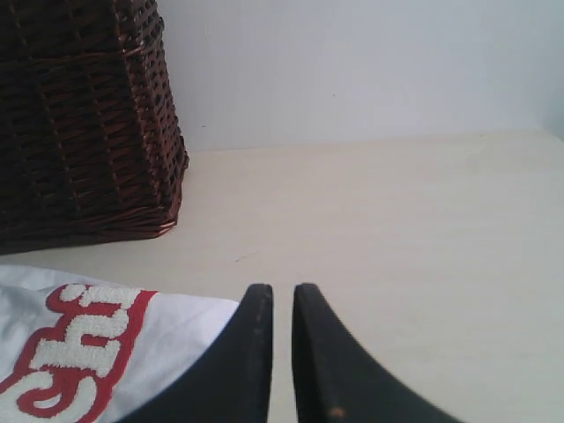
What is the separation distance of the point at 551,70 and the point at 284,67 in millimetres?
394

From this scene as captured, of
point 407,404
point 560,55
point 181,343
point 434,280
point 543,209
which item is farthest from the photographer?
point 560,55

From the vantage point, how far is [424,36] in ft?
2.04

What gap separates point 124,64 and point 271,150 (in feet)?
1.06

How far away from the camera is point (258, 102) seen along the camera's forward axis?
26.57 inches

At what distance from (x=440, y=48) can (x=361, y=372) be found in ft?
2.11

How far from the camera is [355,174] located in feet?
2.00

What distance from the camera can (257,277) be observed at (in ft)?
1.41

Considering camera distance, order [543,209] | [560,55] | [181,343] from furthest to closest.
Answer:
[560,55], [543,209], [181,343]

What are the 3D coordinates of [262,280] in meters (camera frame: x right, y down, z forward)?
(-0.018, 0.085, 0.424)

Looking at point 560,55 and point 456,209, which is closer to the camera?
point 456,209

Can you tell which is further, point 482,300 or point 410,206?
point 410,206

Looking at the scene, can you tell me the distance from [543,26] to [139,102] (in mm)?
556

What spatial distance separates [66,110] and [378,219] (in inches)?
13.77

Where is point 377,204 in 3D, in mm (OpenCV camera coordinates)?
(120, 12, 537)

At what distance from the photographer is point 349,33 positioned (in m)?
0.62

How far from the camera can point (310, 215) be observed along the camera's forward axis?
523 mm

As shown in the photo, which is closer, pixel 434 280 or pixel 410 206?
pixel 434 280

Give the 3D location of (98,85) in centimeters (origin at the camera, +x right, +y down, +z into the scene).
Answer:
(-17.5, -10.4, 42.1)

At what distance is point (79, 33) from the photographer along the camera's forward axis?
1.299 feet

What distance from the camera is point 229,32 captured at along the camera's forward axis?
61.7 cm

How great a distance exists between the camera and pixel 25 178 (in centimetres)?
45.6

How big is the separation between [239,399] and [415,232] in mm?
440
